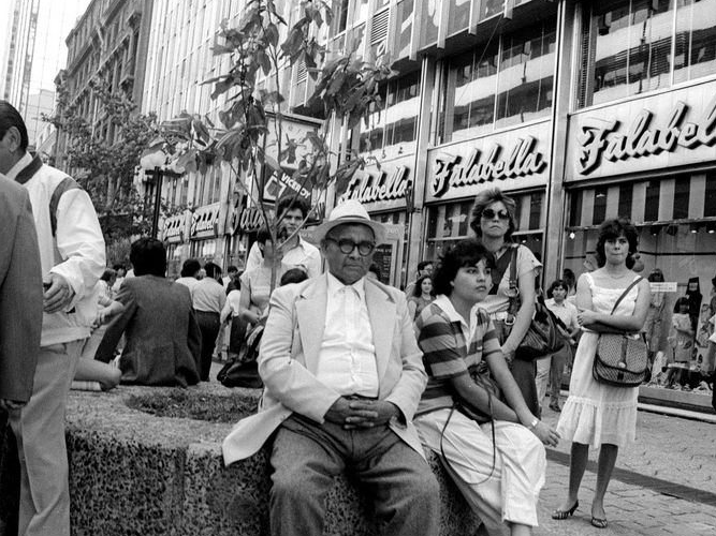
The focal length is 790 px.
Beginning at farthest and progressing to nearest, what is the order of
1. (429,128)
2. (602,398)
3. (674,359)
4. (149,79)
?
1. (149,79)
2. (429,128)
3. (674,359)
4. (602,398)

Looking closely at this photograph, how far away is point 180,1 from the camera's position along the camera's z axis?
153 feet

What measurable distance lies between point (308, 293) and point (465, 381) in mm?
839

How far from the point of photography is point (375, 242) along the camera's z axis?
3669mm

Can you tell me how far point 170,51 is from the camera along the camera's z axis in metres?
47.8

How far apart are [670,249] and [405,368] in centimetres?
1124

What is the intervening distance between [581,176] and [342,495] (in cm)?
1314

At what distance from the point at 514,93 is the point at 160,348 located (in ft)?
44.7

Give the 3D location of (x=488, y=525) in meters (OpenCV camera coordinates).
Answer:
(0.58, 1.14, 3.42)

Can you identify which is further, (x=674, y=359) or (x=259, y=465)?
(x=674, y=359)

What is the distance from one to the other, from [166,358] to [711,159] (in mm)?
10203

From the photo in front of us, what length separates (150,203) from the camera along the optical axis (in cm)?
2456

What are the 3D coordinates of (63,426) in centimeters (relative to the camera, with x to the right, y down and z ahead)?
(-121, 66, 334)

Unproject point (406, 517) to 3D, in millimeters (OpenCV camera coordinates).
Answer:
(184, 950, 2966)

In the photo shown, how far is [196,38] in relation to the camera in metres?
42.4

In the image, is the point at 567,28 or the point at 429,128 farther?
the point at 429,128

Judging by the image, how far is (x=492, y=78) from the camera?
18250mm

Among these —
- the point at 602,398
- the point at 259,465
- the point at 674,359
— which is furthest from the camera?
the point at 674,359

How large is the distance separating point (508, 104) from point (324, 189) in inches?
522

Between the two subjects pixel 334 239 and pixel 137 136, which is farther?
pixel 137 136

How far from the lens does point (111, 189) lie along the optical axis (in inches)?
974

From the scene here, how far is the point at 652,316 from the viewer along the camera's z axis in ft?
44.5

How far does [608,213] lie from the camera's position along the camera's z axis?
573 inches
